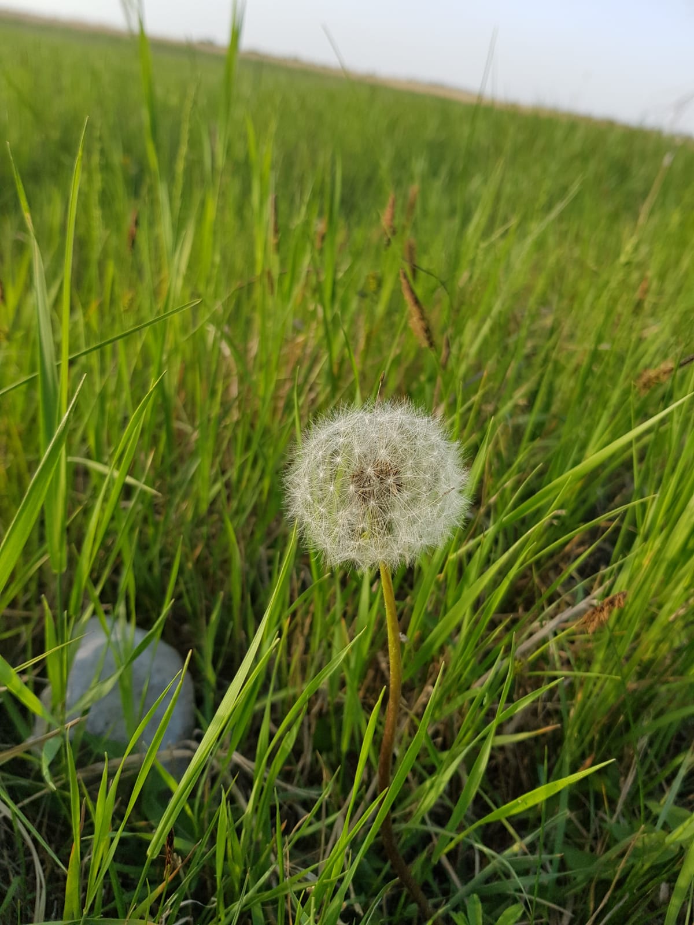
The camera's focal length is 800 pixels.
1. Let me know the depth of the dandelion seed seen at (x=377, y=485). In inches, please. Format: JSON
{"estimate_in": 8.1}
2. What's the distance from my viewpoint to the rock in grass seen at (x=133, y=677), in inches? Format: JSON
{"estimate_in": 11.5}
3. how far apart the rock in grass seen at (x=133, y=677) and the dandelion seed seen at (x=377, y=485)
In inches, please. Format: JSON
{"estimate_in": 5.6}
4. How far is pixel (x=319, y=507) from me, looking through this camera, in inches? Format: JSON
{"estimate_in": 8.4}
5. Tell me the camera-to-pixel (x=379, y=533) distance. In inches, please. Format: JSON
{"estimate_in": 8.1}
